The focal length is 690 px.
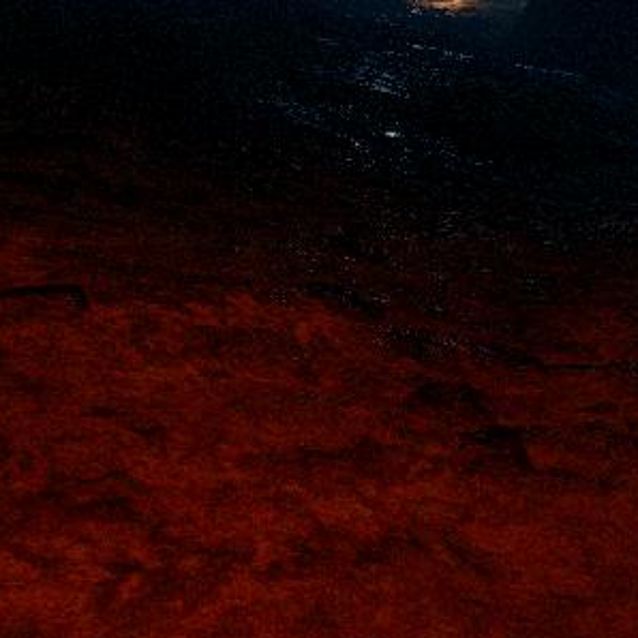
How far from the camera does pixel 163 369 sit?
129cm

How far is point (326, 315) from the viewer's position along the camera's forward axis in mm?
1627

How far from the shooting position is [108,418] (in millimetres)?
1147

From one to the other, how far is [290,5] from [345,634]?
7955mm

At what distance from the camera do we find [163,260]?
1.66 m

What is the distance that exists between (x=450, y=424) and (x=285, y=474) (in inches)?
16.8

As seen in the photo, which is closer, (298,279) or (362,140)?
(298,279)

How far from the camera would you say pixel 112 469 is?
106 cm

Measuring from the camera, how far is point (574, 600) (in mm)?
1018

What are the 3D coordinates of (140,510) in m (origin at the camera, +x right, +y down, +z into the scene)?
(-0.27, 0.29, 0.98)

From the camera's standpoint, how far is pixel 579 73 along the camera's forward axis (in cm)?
701

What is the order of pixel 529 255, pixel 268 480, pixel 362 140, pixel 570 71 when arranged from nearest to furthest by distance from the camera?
pixel 268 480 → pixel 529 255 → pixel 362 140 → pixel 570 71

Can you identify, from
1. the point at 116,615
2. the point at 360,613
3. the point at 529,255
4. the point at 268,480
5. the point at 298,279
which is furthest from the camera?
the point at 529,255

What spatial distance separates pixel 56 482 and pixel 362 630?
497 mm

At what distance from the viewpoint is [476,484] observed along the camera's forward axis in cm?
125

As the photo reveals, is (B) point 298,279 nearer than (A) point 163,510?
No

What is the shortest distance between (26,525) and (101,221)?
115 centimetres

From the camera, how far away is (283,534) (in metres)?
1.00

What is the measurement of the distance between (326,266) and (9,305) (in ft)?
2.95

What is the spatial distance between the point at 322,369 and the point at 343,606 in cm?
62

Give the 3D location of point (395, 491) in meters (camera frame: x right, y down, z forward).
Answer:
(0.13, 0.31, 1.15)

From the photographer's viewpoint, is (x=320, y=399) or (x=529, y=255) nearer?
(x=320, y=399)

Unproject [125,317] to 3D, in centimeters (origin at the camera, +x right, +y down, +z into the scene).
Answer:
(-39, 1, 139)
